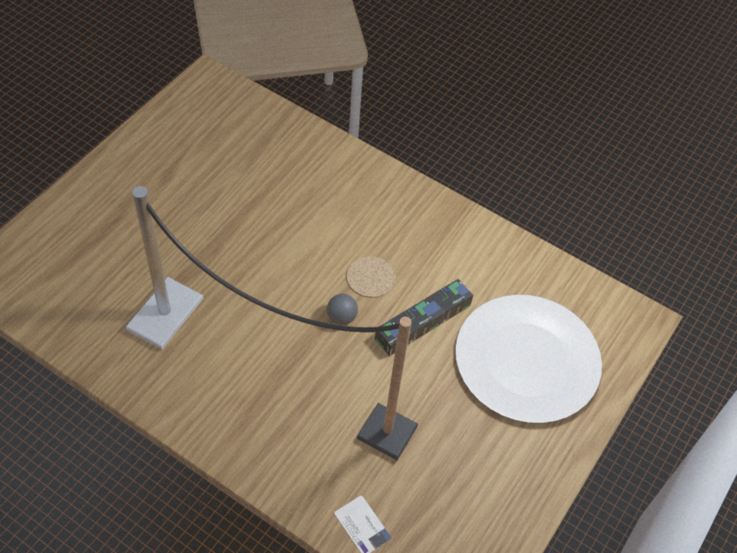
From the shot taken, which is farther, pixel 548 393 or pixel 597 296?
pixel 597 296

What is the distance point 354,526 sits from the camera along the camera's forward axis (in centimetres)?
158.8

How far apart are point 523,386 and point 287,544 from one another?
0.909m

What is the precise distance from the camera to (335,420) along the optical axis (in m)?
1.693

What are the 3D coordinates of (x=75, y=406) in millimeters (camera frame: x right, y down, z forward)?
(-752, 334, 2558)

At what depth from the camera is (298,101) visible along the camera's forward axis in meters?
3.212

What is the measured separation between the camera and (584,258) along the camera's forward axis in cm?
292.0

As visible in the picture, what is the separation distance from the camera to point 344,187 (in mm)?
1984

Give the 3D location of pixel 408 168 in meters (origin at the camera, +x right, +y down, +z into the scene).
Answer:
(0.080, -0.219, 2.021)

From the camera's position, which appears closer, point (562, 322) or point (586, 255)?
point (562, 322)

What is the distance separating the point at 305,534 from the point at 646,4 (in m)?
2.675

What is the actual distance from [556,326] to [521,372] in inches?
4.69

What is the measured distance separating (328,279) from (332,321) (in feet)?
0.355

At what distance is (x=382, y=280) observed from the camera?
1.856m

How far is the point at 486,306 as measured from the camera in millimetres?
1824

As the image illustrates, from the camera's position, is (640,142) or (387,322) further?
(640,142)

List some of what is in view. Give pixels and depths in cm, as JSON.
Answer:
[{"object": "box", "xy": [427, 314], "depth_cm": 177.9}, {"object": "plate", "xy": [528, 359], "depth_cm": 177.8}]

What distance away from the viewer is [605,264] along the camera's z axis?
2.911 metres
